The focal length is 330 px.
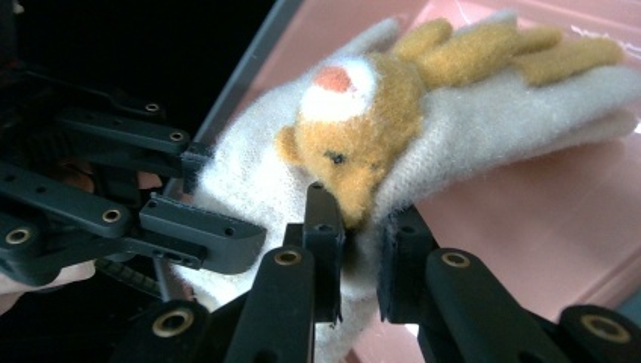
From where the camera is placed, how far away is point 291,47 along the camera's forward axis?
0.192 meters

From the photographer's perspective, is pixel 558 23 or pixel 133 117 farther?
pixel 558 23

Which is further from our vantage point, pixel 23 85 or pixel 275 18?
pixel 275 18

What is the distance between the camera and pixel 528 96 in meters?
0.097

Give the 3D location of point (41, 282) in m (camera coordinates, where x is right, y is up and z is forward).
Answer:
(-0.086, -0.031, 0.100)

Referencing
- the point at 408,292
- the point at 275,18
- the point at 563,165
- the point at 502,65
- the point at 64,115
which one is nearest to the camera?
the point at 408,292

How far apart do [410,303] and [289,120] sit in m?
0.074

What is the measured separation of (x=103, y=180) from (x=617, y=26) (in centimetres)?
24.4

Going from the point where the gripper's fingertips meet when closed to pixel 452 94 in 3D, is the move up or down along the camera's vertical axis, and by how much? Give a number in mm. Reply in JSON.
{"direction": "up", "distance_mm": 34}

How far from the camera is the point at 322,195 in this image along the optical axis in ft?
0.313

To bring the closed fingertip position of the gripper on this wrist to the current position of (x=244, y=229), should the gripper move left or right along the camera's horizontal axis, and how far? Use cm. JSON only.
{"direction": "left", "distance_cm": 3.6}

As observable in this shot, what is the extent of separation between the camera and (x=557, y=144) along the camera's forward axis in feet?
0.334

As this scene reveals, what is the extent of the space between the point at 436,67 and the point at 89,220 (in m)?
0.114

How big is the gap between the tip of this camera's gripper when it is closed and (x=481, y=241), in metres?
0.094

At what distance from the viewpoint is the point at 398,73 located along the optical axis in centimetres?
8.8

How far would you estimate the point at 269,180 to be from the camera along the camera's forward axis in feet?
0.364

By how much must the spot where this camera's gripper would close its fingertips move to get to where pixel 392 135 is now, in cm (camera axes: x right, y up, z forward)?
(1.0, 2.1, -2.5)

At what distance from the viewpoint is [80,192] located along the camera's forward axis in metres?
0.108

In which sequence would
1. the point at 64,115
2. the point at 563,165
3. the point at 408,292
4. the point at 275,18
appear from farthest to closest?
the point at 275,18 > the point at 563,165 > the point at 64,115 > the point at 408,292

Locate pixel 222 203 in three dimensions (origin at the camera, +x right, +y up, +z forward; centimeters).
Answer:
(-3.5, -0.7, 11.8)

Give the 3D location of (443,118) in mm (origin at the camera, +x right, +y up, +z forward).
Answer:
(34, 17, 89)

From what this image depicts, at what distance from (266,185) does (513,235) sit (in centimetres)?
12.3

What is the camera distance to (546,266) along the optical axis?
14.6 cm

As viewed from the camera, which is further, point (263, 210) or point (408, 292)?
point (263, 210)

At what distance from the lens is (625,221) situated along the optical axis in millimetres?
132

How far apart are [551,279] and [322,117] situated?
0.426ft
